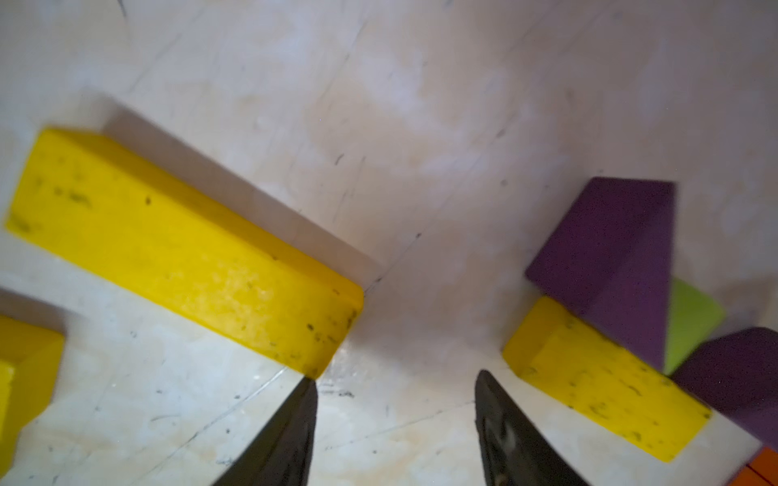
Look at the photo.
(1) If this photo were mirrored left to right, would the purple block at 601,264 end up on the right half?
Solution: No
(2) Suppose the lens faces south horizontally: is the yellow block at 98,206 more to the west or east of the image centre?
Solution: East
(3) To stop the purple block at 601,264 from being pushed sideways into the yellow block at 98,206, which side of the purple block at 601,264 should a stopper go on, right or left, as the camera sees it?
Solution: Left
